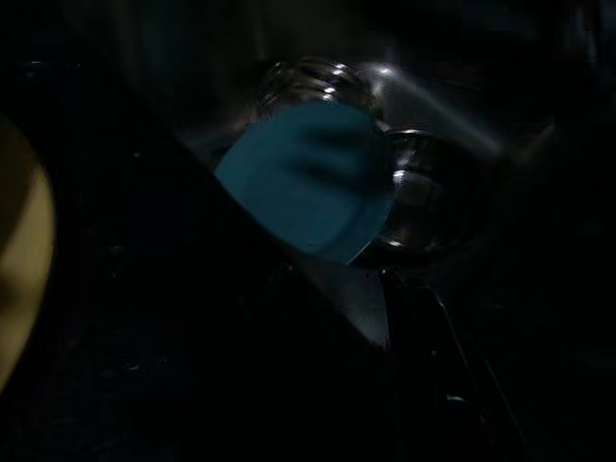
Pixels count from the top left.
Comparing pixel [12, 360] and pixel [421, 99], the smaller distance from the camera belongs to pixel [12, 360].
Measured point to point, pixel [318, 70] and pixel [51, 443] are 41.4 centimeters apart.
The distance between the lens and pixel [318, 70] is 44.0 centimeters.
